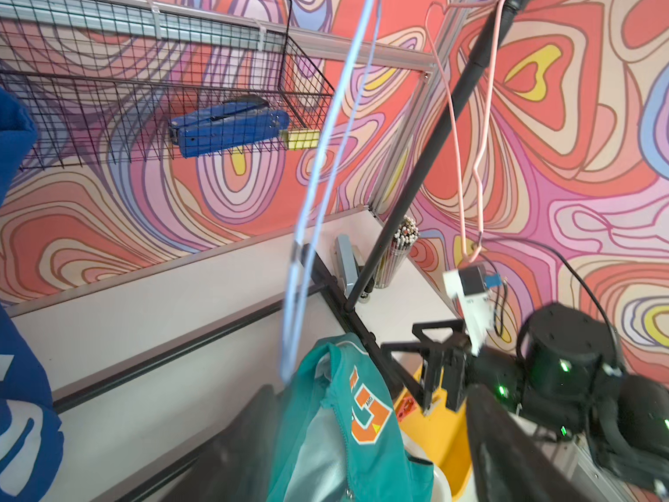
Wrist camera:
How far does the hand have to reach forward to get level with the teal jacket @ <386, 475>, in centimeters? ~14.3 cm
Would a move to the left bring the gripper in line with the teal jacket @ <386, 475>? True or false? false
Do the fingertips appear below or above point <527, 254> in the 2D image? below
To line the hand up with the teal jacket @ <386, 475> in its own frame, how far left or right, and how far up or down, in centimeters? 2.2 cm to the right and 33.7 cm down
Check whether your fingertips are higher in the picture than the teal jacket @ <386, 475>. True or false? true
